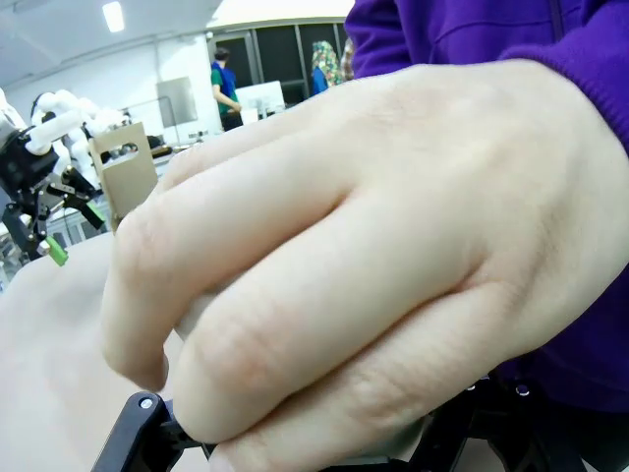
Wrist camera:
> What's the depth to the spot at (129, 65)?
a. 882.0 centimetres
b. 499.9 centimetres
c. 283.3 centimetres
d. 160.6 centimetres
b
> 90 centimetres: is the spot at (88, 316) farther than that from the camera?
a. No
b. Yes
a
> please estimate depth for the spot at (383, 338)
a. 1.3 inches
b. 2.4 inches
b
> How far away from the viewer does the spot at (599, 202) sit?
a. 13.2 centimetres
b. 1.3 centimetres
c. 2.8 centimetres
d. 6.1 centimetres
d
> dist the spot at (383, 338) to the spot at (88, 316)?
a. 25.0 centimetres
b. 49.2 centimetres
b
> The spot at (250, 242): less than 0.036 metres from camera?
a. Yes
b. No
b
